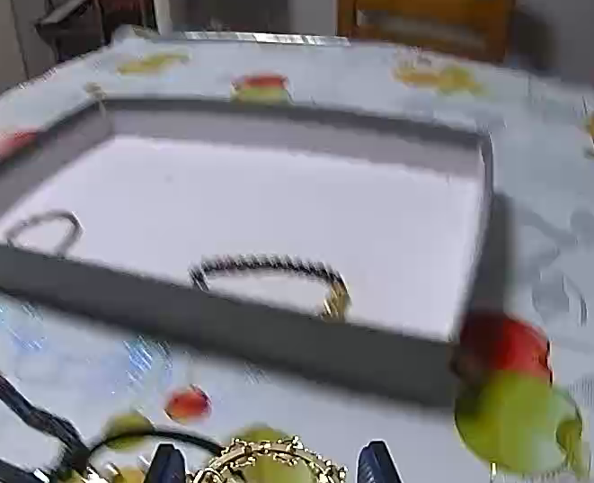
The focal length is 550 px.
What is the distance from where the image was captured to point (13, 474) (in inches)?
6.83

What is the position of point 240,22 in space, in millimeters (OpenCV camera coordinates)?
(-151, -626, 1479)

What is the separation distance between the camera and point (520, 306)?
252mm

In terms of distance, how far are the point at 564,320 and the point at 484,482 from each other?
0.105 meters

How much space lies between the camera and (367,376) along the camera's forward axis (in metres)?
0.205

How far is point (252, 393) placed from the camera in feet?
0.690

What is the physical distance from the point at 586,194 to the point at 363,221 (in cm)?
17.1

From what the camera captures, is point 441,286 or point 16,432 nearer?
point 16,432

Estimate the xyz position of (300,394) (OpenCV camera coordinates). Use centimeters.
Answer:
(0.2, 5.9, 21.0)

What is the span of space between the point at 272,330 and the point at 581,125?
39.4cm

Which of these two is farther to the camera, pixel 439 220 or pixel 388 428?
pixel 439 220

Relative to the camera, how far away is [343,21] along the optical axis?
123.6 cm

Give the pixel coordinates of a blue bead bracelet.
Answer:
[13, 434]

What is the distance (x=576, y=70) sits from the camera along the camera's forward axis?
1.165 m

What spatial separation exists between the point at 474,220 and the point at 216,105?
0.643 feet

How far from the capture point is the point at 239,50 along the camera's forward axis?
0.629 metres

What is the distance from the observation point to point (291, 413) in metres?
0.202
